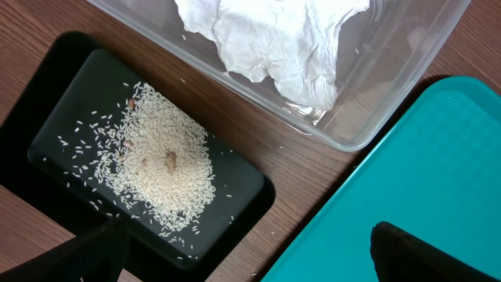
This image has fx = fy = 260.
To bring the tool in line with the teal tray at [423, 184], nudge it right.
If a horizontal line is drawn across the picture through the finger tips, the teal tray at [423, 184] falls above it.
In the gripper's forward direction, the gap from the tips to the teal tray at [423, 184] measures 184 millimeters.
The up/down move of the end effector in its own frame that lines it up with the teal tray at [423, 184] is 109 millimeters down.
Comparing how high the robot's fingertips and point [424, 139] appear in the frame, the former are lower.
